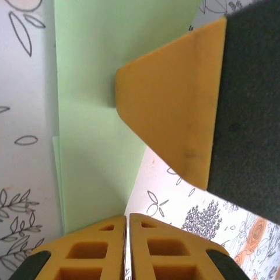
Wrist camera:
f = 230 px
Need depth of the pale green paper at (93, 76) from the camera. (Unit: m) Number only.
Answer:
0.071
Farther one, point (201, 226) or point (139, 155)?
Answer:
point (201, 226)
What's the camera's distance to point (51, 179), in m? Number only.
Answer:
0.069
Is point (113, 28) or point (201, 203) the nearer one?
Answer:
point (113, 28)
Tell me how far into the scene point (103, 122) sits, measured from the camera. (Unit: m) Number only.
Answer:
0.077
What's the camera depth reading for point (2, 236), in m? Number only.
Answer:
0.063
